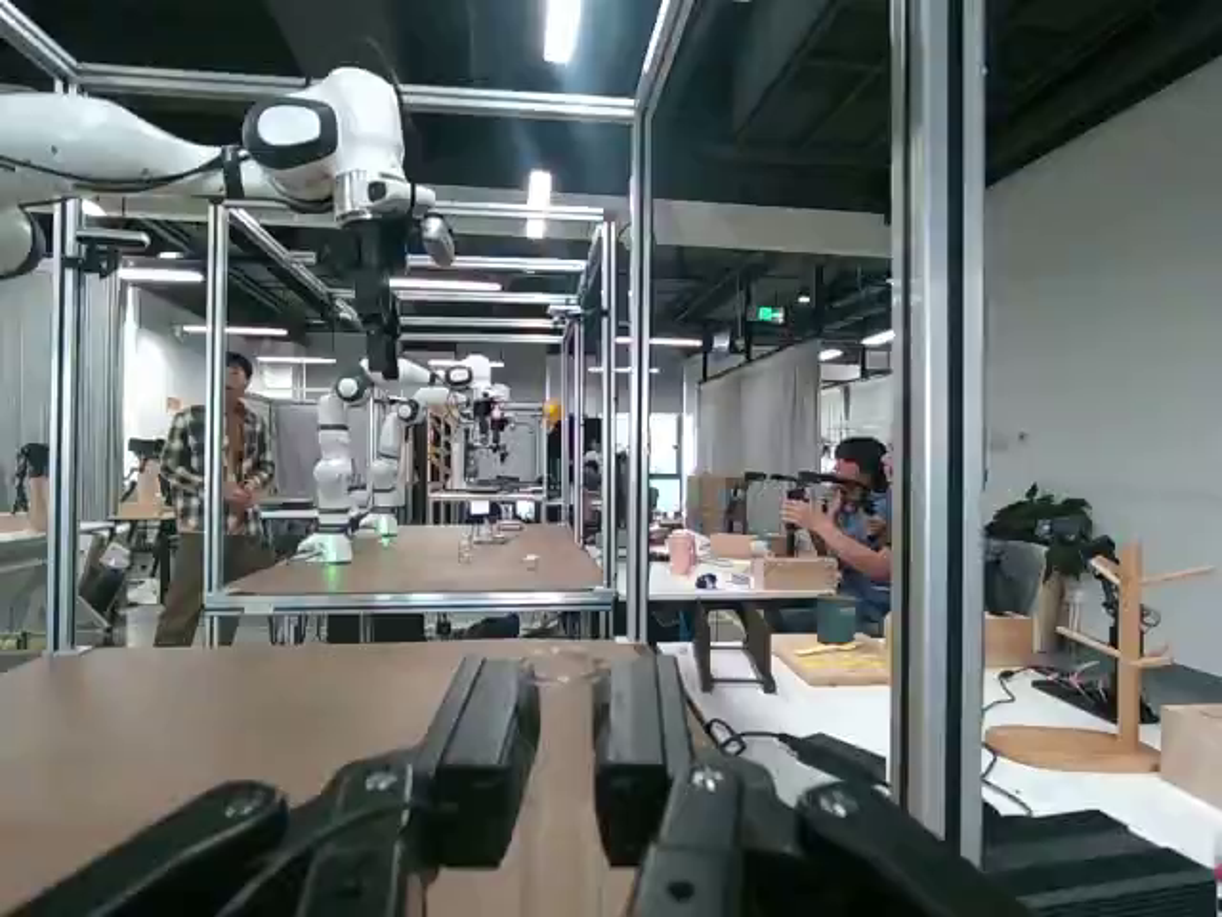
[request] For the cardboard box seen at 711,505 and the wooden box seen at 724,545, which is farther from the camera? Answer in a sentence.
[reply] Of the cardboard box seen at 711,505 and the wooden box seen at 724,545, the more distant from the viewpoint is the cardboard box.
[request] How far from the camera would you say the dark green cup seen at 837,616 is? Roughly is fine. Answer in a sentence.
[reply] Seen from the camera, the dark green cup seen at 837,616 lies at a depth of 63in.
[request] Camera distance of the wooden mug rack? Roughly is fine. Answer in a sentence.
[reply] From the viewpoint of this photo, the wooden mug rack is 40in away.
